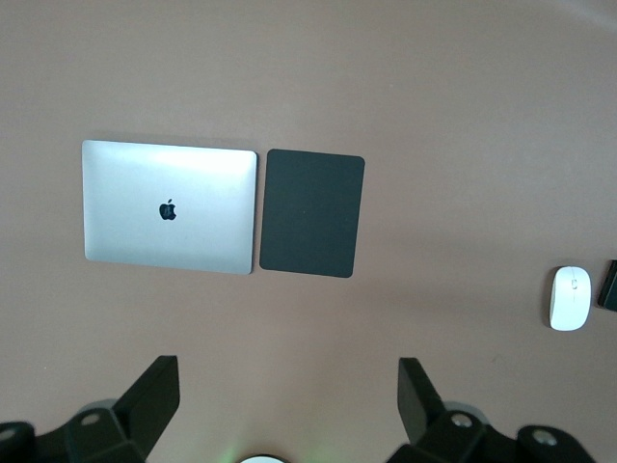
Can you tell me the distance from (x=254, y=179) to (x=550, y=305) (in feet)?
1.791

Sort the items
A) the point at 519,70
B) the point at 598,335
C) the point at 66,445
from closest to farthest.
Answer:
1. the point at 66,445
2. the point at 519,70
3. the point at 598,335

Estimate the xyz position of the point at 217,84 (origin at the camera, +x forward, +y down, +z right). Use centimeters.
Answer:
(61.6, -25.0, -15.6)

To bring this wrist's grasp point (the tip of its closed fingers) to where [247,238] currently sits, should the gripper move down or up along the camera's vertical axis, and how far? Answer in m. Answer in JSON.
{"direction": "up", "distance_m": 0.057}

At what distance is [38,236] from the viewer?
673 mm

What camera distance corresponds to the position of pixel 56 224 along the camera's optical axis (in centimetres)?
66.7

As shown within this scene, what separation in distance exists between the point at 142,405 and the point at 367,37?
24.35 inches

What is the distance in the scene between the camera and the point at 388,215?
0.634m

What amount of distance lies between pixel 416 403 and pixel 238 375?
24.88 inches

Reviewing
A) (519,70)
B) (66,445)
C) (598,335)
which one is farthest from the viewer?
(598,335)

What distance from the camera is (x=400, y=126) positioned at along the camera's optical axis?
0.611m

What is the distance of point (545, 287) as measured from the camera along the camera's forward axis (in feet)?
2.097

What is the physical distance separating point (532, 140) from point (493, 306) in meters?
0.285

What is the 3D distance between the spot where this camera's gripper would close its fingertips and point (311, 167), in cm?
49.6

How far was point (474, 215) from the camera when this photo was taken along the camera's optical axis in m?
0.627

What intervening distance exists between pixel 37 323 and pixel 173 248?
1.030ft

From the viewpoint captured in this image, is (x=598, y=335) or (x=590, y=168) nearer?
(x=590, y=168)

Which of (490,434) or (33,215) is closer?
(490,434)

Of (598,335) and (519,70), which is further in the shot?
(598,335)

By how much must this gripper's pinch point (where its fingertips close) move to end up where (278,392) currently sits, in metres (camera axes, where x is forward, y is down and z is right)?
(0.531, 0.230, -0.052)

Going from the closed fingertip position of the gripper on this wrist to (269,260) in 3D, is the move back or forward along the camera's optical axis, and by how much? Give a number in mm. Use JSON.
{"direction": "forward", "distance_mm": 492}

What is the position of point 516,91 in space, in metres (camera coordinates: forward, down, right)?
(0.593, -0.231, 0.328)

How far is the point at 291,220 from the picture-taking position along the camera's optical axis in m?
0.643

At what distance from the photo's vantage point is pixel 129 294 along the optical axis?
68.1 cm

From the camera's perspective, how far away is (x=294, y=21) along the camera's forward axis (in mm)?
594

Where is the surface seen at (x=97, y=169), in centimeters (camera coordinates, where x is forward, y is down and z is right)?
(64.3, -11.5, -37.0)

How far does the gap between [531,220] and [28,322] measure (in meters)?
0.928
